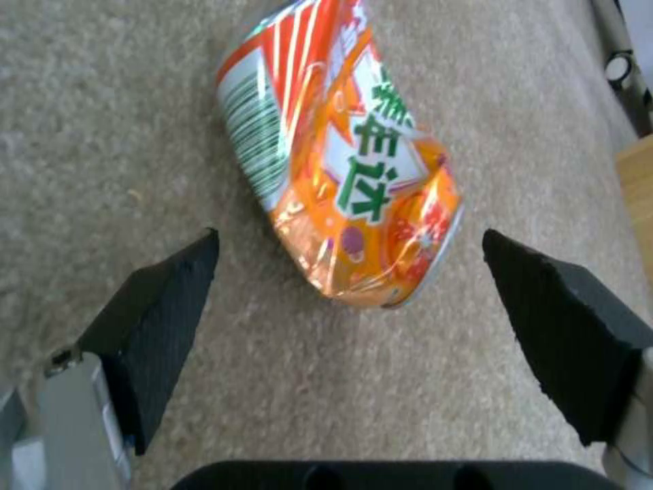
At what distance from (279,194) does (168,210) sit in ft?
0.130

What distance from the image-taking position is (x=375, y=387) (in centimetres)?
15.5

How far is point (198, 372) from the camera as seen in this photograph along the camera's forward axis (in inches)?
4.40

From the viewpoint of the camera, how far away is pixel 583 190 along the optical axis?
17.15 inches

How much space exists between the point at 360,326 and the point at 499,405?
4.79 inches

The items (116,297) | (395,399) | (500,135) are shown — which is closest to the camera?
(116,297)

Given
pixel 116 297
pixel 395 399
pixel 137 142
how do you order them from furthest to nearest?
pixel 395 399, pixel 137 142, pixel 116 297

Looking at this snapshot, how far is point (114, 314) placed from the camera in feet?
0.249

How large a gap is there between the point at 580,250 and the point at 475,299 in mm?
249

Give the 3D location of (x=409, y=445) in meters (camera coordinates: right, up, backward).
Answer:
(0.040, -0.074, -0.160)

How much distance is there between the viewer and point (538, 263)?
0.096 metres

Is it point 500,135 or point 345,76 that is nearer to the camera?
point 345,76

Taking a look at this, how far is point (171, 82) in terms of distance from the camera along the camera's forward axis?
12.8cm

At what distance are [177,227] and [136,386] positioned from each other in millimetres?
56

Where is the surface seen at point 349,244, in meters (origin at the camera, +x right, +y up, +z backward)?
(0.009, 0.000, -0.127)

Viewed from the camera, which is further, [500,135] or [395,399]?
[500,135]

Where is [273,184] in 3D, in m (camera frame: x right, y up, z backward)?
(-0.019, 0.016, -0.118)

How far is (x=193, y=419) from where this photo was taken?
0.354 ft

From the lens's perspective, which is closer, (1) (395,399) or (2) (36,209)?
(2) (36,209)

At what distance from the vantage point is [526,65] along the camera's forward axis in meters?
0.401

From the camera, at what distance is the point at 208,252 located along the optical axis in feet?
0.359

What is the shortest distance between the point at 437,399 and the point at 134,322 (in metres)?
0.156

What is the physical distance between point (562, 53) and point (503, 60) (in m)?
0.279
